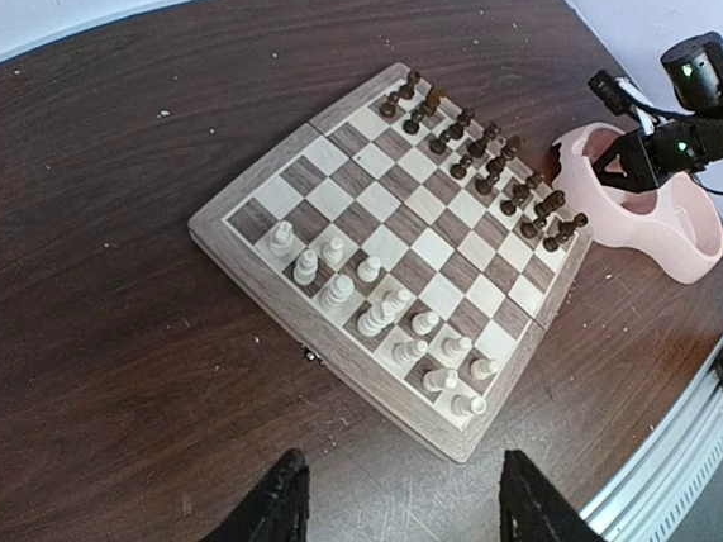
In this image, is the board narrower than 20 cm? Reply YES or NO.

NO

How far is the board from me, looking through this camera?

~36.3 cm

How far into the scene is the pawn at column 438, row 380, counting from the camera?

~29.3 cm

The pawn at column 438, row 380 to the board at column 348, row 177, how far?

~18.5 cm

